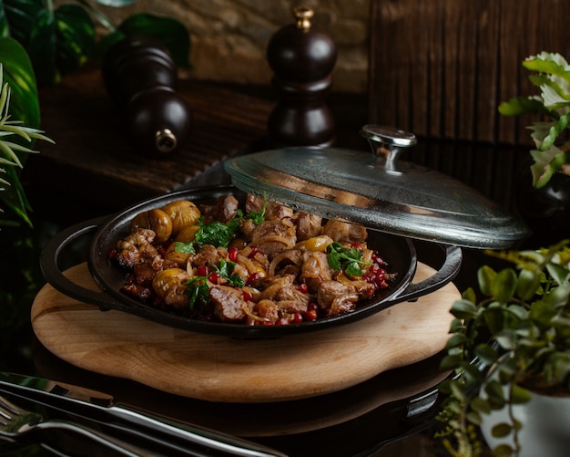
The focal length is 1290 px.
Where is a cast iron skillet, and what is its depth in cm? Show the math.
Location: (124, 303)
Edges: (40, 263), (448, 281)
Size in pixels = √((448 - 40)² + (281 - 263)²) = 408 px
Real size ≈ 30.2 cm
Distance from the camera = focal length × real size / size in pixels = 1290 × 30.2 / 408 = 95.5 cm
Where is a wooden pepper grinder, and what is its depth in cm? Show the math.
Location: (301, 83)
Edges: (301, 6), (301, 145)
Size in pixels = 145 - 6 = 139 px
Real size ≈ 13.2 cm
Distance from the camera = focal length × real size / size in pixels = 1290 × 13.2 / 139 = 122.5 cm
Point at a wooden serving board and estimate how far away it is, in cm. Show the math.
Location: (239, 358)
Edges: (38, 337), (442, 347)
Size in pixels = √((442 - 38)² + (347 - 337)²) = 404 px
Real size ≈ 28.9 cm
Distance from the camera = focal length × real size / size in pixels = 1290 × 28.9 / 404 = 92.3 cm
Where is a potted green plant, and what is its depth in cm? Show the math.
Location: (547, 149)
Edges: (544, 245), (545, 52)
Size in pixels = √((545 - 544)² + (245 - 52)²) = 193 px
Real size ≈ 15.8 cm
Distance from the camera = focal length × real size / size in pixels = 1290 × 15.8 / 193 = 105.6 cm
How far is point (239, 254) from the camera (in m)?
0.996
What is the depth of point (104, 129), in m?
1.282
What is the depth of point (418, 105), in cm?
135.0
